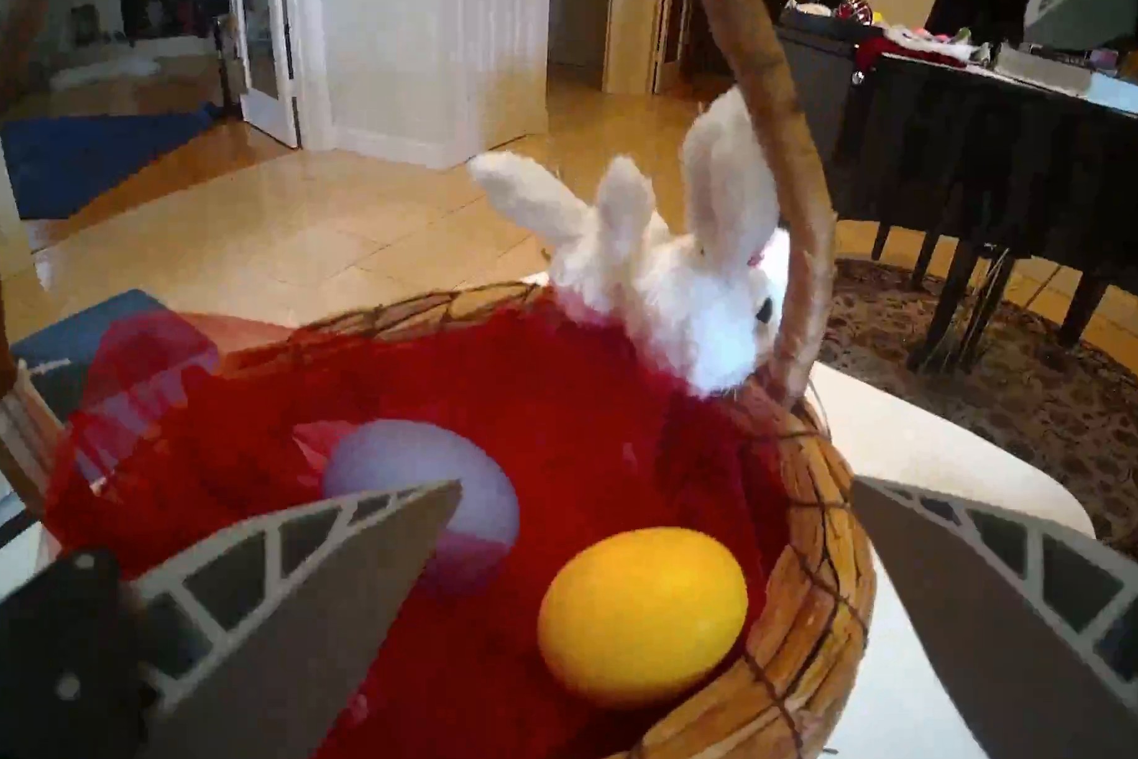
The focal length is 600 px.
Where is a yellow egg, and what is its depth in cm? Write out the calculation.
Position in the image: (641, 613)
Edge pixels: (538, 644), (746, 590)
Size in pixels = √((746 - 538)² + (644 - 590)²) = 215 px
True size ≈ 5.0 cm
Depth = focal length × true size / size in pixels = 600 × 5.0 / 215 = 14.0 cm
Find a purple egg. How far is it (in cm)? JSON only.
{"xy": [392, 455], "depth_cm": 14.4}
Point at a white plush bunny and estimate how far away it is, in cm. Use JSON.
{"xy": [696, 296], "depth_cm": 20.4}
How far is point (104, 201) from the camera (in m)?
2.313
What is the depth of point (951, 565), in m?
0.082
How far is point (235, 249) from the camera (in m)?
2.085
